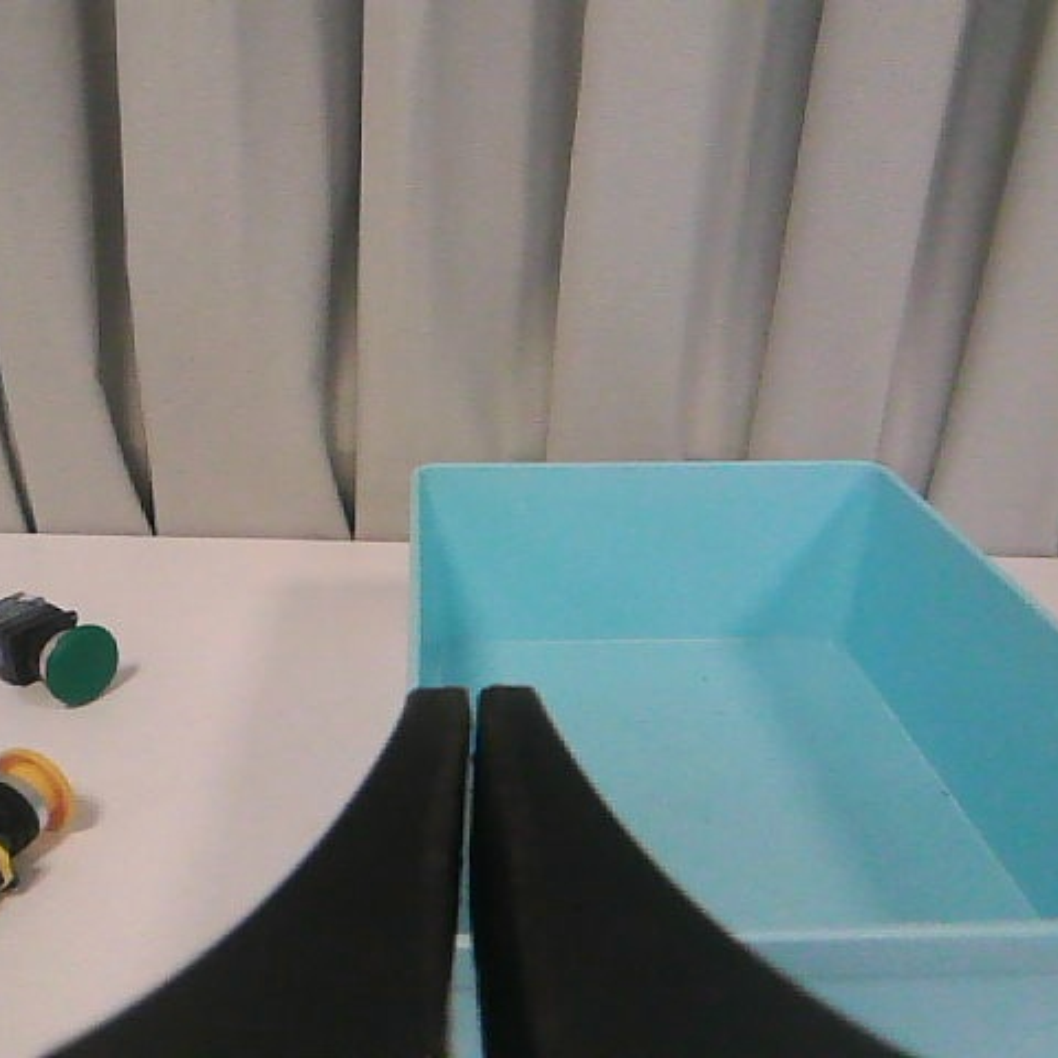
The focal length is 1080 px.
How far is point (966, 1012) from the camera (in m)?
0.27
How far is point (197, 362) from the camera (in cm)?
63.2
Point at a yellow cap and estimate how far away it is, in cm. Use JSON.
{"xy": [27, 765], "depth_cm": 43.0}
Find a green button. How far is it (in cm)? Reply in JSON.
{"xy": [82, 662], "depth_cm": 52.2}
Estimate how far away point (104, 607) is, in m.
0.61
